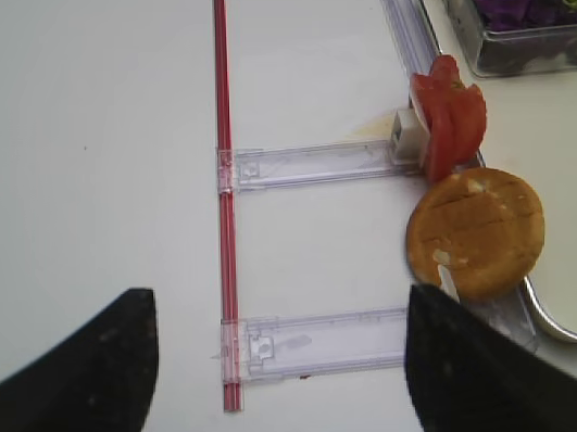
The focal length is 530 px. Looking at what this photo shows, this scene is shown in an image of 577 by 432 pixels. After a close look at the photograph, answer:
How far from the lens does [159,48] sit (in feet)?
1.601

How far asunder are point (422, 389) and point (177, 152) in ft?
1.125

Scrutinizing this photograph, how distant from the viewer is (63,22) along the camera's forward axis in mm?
512

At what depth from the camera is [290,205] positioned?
0.391 m

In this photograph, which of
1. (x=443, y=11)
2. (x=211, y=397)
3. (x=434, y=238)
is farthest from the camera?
(x=443, y=11)

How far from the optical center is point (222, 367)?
13.01 inches

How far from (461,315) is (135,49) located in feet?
1.503

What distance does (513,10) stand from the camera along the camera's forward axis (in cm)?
43.8

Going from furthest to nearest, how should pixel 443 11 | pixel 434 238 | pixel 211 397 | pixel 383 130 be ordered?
pixel 443 11 → pixel 383 130 → pixel 434 238 → pixel 211 397

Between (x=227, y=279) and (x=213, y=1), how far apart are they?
302 mm

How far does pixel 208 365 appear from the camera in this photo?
33.2 centimetres

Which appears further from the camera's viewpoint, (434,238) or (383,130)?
(383,130)

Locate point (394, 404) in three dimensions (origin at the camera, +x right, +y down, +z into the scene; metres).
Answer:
(0.062, 0.110, 0.316)

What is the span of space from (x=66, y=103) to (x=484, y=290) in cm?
36.3

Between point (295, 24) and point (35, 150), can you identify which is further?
point (295, 24)

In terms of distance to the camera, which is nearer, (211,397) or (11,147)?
(211,397)

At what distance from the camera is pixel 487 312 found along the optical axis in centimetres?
33.8

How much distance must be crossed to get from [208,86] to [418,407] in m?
0.391

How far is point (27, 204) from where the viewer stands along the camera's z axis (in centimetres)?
40.0

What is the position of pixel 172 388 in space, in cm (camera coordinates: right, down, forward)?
(-7.0, 10.4, 32.5)

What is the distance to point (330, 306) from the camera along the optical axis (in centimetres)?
34.9

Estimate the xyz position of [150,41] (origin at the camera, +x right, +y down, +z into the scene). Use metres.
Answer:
(-0.129, -0.163, 0.493)

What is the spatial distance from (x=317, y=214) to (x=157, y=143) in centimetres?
14.5
